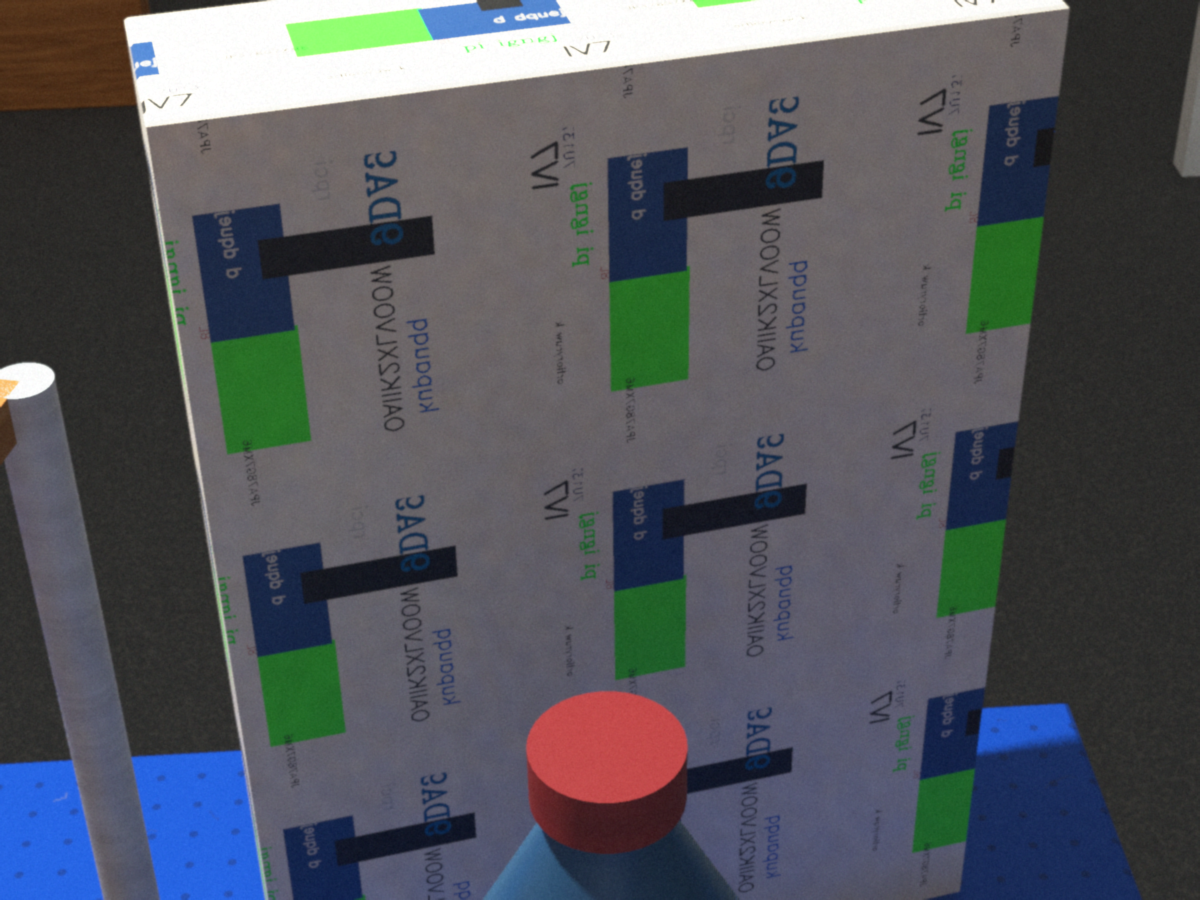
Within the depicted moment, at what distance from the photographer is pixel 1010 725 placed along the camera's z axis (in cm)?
67.4

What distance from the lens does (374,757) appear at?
1.707 ft

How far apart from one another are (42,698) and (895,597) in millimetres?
1361

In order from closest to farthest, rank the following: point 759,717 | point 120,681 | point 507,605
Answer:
1. point 507,605
2. point 759,717
3. point 120,681

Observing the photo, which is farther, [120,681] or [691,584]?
[120,681]

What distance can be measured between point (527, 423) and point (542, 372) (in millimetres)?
14

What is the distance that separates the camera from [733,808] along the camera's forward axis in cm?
56.7

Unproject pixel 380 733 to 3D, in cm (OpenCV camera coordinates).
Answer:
(-5.6, 7.2, 51.6)

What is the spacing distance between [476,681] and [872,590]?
0.107 m

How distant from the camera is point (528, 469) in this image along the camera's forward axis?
48.2 cm

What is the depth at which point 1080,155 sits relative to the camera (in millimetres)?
2580

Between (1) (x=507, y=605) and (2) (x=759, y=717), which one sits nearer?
(1) (x=507, y=605)

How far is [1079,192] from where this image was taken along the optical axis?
8.195 feet

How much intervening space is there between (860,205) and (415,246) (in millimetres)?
104

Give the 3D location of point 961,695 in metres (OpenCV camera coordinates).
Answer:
(0.101, 0.069, 0.566)

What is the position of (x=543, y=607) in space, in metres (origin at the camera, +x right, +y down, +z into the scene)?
(-0.014, 0.040, 0.507)

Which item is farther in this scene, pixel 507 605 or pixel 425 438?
pixel 507 605

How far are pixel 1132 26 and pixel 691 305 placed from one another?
261.6 centimetres

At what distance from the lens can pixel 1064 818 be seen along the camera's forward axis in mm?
639

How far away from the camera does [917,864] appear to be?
0.601 metres

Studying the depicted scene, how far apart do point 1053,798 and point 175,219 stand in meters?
0.361

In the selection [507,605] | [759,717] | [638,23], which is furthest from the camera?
[759,717]

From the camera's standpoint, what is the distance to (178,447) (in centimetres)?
207.5
